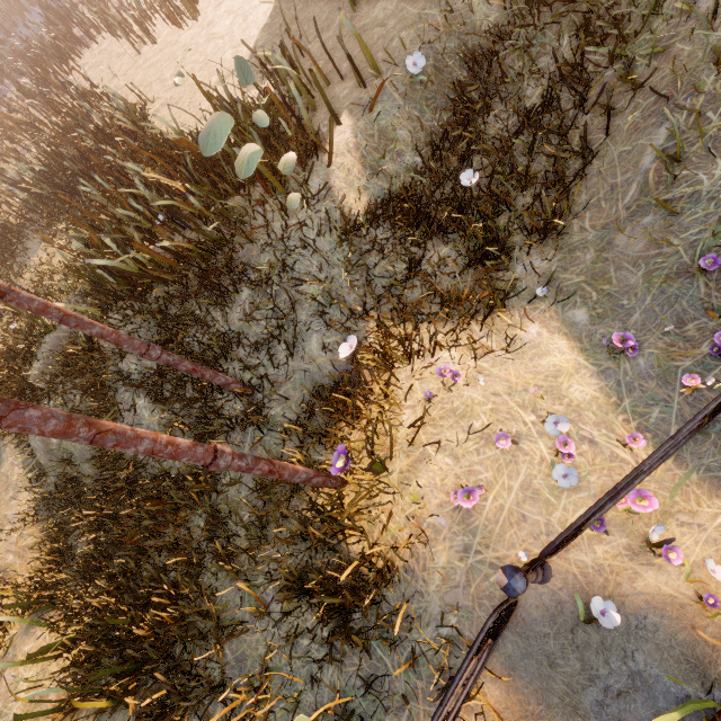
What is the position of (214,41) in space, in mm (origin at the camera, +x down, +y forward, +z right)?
(-9344, 10547, -4268)

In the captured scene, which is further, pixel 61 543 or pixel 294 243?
pixel 61 543

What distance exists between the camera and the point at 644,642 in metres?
2.60

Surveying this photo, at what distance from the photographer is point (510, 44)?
4.31m

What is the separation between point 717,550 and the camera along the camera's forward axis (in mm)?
2594

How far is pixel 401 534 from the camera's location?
3424 mm

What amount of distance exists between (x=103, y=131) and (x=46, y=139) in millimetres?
2984

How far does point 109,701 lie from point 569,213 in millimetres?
7924

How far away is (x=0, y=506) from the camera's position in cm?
838

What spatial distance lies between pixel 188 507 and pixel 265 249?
13.5ft

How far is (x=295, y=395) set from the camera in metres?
5.18

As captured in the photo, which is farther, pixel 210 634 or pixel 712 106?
pixel 210 634

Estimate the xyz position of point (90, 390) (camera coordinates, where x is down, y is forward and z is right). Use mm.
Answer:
(552, 6660, -4985)

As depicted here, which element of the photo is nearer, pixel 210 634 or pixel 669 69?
pixel 669 69

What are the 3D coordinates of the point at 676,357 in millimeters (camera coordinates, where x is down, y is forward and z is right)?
(-25, 3162, 2772)

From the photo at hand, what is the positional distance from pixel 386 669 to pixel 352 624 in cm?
47

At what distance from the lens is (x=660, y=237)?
3215mm

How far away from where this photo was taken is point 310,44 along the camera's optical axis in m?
7.68

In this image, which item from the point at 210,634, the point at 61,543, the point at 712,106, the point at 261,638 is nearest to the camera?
the point at 712,106

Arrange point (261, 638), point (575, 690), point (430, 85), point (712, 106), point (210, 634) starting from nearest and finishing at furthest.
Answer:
point (575, 690) < point (712, 106) < point (261, 638) < point (210, 634) < point (430, 85)

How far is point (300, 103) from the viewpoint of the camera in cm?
517

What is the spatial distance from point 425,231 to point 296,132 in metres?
2.90

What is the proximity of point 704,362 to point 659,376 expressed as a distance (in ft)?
1.11
